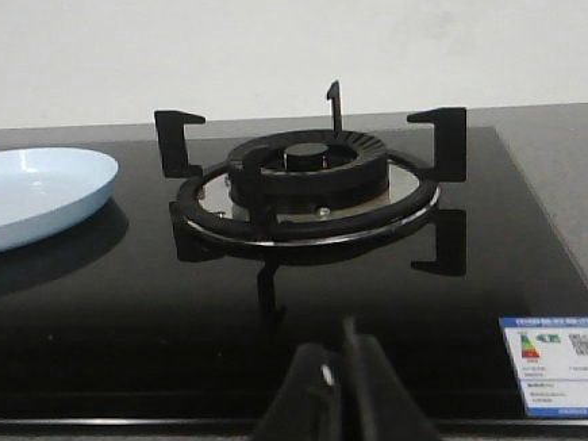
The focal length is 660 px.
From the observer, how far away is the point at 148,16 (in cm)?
70.5

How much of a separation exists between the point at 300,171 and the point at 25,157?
9.75 inches

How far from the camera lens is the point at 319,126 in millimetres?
683

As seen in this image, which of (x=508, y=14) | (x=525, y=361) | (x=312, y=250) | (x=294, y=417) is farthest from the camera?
(x=508, y=14)

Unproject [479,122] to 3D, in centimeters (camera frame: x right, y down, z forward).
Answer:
(18.2, -9.6, 64.6)

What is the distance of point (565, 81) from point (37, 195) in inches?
20.58

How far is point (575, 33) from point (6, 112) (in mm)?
620

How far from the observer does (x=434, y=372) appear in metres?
0.26

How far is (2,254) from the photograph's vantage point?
40.9 centimetres

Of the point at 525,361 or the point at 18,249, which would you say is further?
the point at 18,249

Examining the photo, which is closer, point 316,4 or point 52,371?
point 52,371

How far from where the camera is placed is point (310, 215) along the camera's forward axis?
404 mm

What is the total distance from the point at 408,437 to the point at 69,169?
0.49 meters

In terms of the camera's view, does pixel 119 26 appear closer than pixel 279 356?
No

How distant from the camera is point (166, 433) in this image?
0.25m

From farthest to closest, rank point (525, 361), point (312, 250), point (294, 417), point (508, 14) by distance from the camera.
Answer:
point (508, 14) > point (312, 250) > point (525, 361) > point (294, 417)

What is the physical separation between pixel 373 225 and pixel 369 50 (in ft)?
1.18

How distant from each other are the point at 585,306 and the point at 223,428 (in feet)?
0.55

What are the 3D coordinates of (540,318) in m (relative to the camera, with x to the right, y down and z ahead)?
(0.108, 0.043, 0.289)

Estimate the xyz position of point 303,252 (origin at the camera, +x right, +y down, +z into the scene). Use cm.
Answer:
(0.5, 1.8, 37.3)

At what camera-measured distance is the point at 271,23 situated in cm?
69.4

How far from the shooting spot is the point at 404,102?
71.3 centimetres

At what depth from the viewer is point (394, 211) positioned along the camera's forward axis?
0.39 metres
